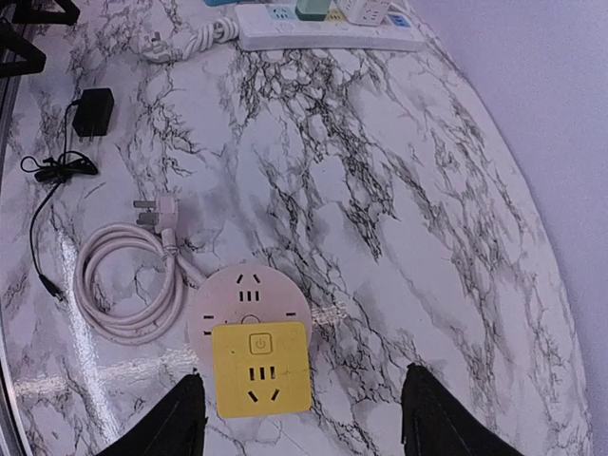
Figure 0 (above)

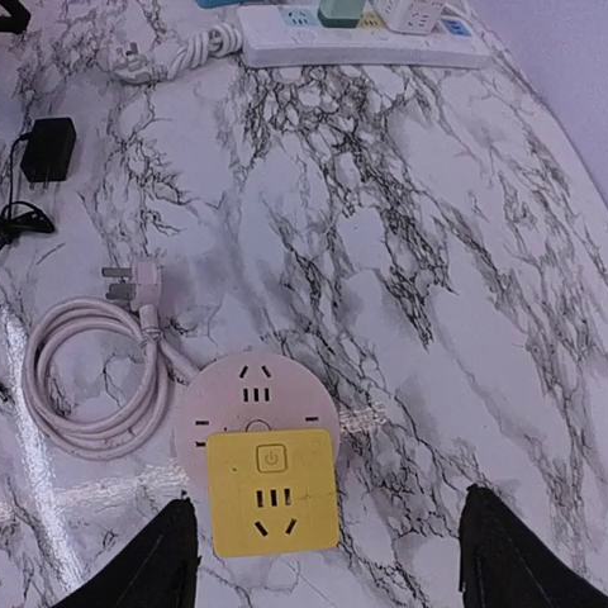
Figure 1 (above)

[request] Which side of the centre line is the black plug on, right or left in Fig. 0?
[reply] left
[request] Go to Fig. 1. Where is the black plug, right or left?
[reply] left
